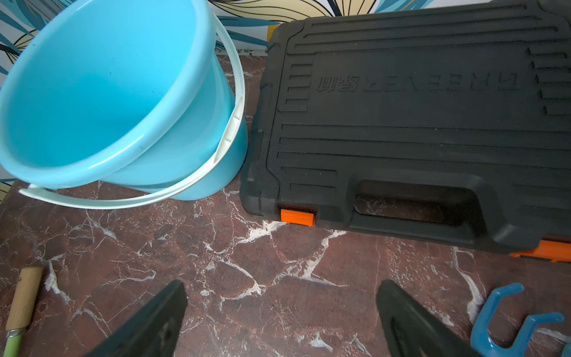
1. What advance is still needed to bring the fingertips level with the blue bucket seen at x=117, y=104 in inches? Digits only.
9.0
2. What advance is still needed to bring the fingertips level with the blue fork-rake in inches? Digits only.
1.9
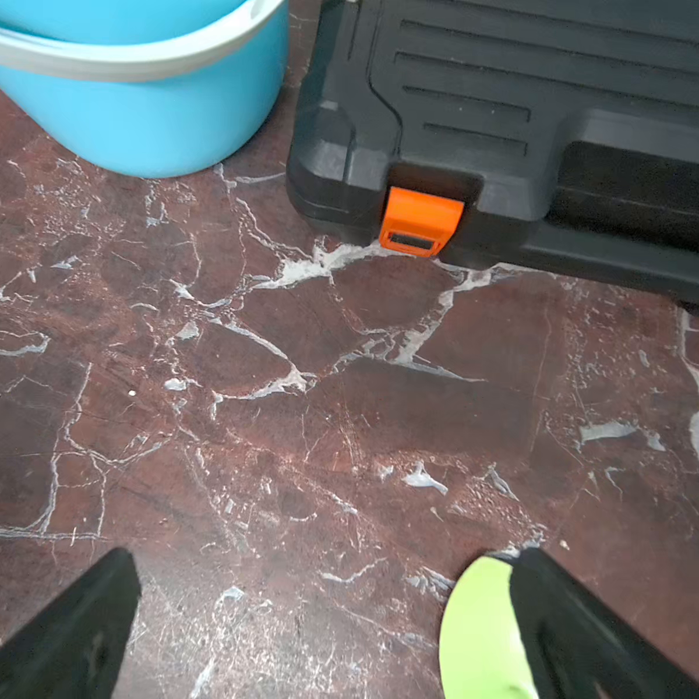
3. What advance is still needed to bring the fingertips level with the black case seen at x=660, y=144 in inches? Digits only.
5.7
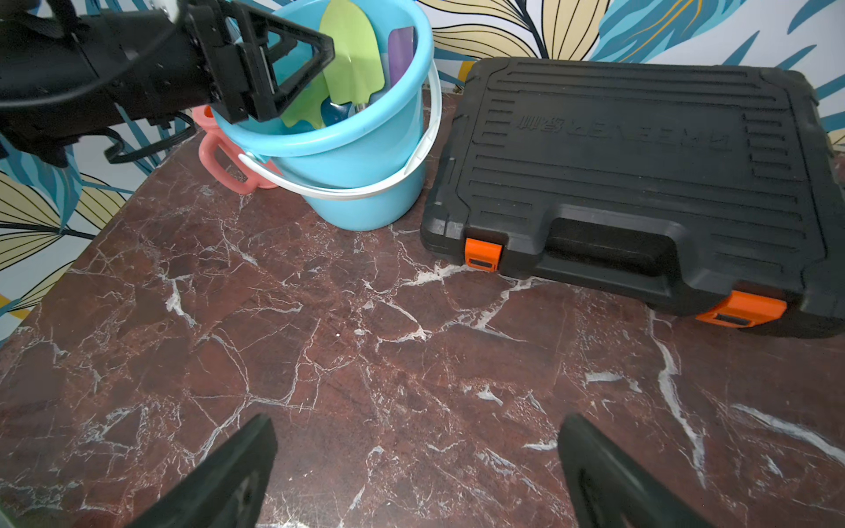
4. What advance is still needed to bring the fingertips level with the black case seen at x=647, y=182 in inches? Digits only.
9.0
